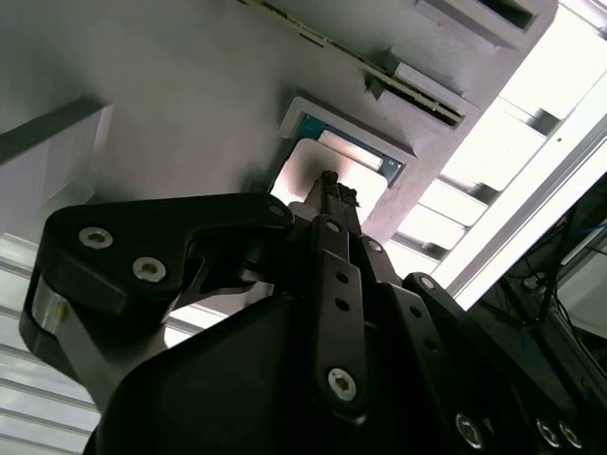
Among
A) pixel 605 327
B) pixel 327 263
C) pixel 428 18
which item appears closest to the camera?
pixel 327 263

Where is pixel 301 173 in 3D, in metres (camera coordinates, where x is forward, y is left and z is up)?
(0.158, 0.000, 0.022)

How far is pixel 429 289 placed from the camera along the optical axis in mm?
114

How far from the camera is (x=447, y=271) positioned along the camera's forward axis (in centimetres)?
21.1

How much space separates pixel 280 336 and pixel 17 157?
9.9 centimetres

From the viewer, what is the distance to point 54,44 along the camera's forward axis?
5.81 inches

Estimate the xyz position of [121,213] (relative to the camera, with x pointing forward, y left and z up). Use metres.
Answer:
(0.083, 0.040, 0.003)

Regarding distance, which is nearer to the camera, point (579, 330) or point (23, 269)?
point (23, 269)

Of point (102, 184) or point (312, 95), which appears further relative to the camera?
point (102, 184)

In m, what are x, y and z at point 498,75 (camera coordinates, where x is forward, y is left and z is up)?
(0.148, -0.078, 0.060)

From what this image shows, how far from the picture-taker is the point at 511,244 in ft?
0.65

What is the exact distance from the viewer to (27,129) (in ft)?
0.41

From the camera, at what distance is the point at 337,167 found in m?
0.16

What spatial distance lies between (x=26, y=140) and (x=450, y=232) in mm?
187

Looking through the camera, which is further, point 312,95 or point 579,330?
point 579,330

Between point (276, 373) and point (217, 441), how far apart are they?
1.7 centimetres

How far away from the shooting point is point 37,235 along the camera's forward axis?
0.20m

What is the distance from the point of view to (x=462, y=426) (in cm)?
6.4

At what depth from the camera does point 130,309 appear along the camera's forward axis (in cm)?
6.8

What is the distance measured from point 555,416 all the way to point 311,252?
6.7cm

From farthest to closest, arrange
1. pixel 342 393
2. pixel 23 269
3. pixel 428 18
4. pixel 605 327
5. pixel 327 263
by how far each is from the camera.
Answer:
pixel 605 327 → pixel 23 269 → pixel 428 18 → pixel 327 263 → pixel 342 393

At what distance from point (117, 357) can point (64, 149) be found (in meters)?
0.11

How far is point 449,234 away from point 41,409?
328 mm
